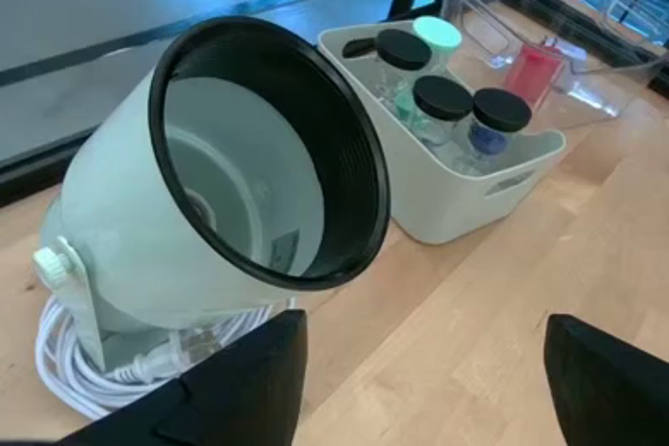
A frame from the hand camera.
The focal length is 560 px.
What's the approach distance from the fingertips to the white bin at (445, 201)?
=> 0.287 m
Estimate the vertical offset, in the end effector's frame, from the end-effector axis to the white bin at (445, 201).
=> 0.056 m down
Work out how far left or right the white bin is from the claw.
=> 0.041 m to the right
